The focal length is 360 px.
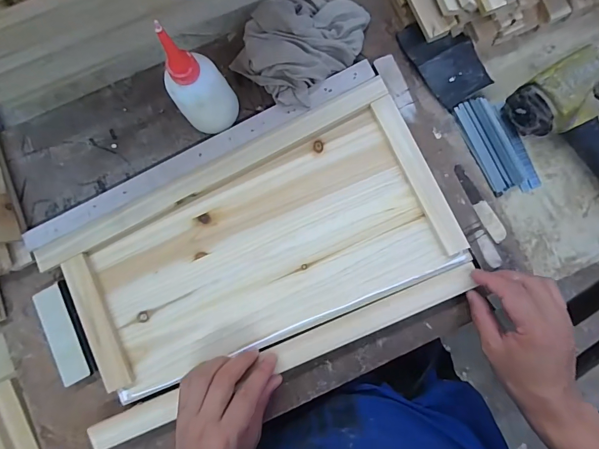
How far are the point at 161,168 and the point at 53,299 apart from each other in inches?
7.52

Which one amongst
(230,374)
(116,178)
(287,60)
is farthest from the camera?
(116,178)

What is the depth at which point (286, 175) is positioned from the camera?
17.13 inches

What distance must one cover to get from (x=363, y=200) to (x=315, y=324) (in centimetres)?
15.5

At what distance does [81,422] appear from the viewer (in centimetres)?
42.3

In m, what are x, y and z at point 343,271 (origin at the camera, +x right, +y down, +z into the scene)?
(0.052, 0.055, 0.418)

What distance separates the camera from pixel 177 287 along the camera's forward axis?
0.422 meters

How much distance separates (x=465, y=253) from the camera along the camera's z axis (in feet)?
1.342

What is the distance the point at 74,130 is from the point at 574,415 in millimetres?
629

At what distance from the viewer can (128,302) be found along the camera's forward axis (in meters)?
0.422

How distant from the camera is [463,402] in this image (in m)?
0.439

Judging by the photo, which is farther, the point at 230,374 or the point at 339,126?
the point at 339,126

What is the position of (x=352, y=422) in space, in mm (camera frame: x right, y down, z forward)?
(59, 218, 393)

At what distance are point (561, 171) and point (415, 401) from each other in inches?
13.18

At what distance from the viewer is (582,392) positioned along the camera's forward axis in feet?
3.087

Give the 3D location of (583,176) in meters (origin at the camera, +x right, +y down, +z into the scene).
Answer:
(0.351, -0.059, 0.430)

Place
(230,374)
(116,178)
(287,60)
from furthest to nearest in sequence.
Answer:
1. (116,178)
2. (287,60)
3. (230,374)

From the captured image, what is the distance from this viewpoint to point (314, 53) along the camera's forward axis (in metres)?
0.418

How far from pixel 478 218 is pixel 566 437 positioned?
22.6 cm

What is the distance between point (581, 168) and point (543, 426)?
30.1 centimetres

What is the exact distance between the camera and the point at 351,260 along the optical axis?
0.419 metres

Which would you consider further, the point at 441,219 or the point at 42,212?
the point at 42,212

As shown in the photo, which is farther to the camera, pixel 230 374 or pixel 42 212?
pixel 42 212
